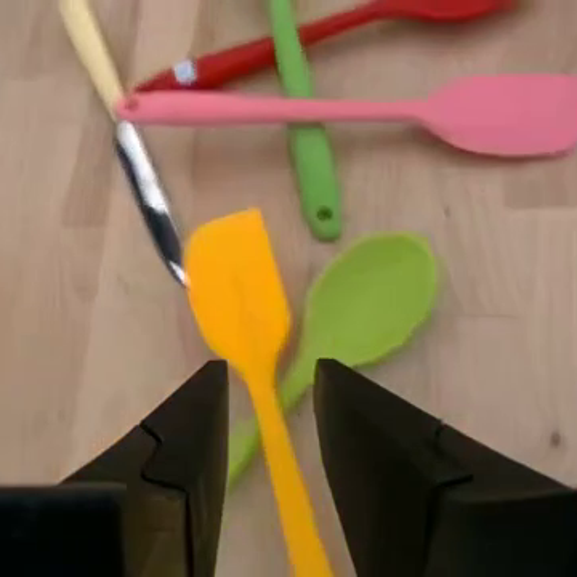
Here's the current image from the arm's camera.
**Question:** So is the red utensil at (204, 72) left of the fingers, or right of them?
**Answer:** left

**Question:** So is the green spoon at (374, 289) left of the fingers, or right of them?
**Answer:** right

**Question:** Which way, up or down in its own camera frame, should the end effector shift to point directly at the red utensil at (204, 72)?
**Answer:** up

**Question:** How far is the red utensil at (204, 72) beyond where the jaws currently end, along the gripper axis?
**Answer:** ~19.6 cm

**Question:** Robot self-check: advance 30 cm in gripper direction; still short of the green spoon at (374, 289)? Reply YES or NO.
**Answer:** NO

